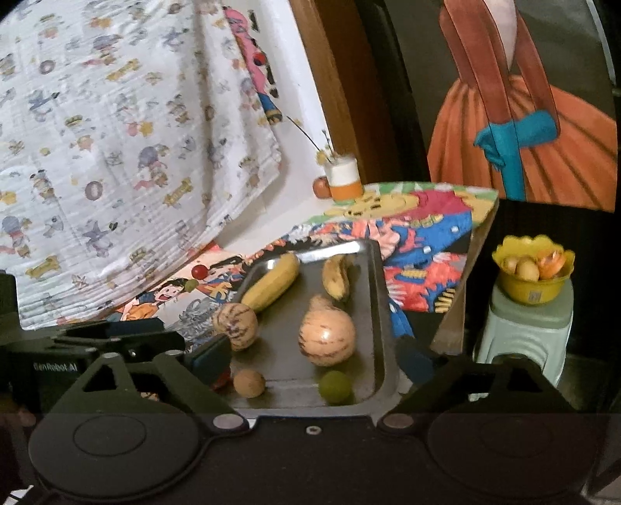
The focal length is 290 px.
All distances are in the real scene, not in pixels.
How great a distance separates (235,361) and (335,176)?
0.498 metres

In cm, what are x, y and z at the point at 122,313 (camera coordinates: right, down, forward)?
(-35.9, 8.6, 45.6)

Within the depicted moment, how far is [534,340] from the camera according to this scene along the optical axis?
0.519 m

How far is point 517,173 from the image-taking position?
608mm

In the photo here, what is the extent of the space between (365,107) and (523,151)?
1.471ft

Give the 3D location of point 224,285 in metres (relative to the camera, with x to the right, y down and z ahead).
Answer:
(-0.143, 0.029, 0.453)

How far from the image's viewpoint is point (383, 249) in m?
0.413

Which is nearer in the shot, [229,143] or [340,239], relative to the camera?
[340,239]

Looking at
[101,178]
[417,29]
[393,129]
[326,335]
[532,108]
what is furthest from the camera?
[393,129]

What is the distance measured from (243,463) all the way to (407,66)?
909mm

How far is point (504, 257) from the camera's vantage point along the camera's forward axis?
0.593 meters

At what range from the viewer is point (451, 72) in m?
0.580

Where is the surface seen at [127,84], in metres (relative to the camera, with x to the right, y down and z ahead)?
(-0.350, -0.345, 0.380)

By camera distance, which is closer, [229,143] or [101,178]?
[101,178]

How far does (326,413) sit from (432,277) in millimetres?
208

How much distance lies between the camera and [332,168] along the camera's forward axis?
646 mm

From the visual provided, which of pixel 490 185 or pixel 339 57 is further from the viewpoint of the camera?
pixel 490 185

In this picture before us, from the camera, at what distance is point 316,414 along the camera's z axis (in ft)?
0.638

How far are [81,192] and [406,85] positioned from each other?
2.774ft

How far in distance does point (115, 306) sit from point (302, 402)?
436mm

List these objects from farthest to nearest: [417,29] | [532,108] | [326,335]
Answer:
1. [417,29]
2. [532,108]
3. [326,335]

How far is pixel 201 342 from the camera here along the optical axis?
1.080ft

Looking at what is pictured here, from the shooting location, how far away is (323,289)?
370 mm
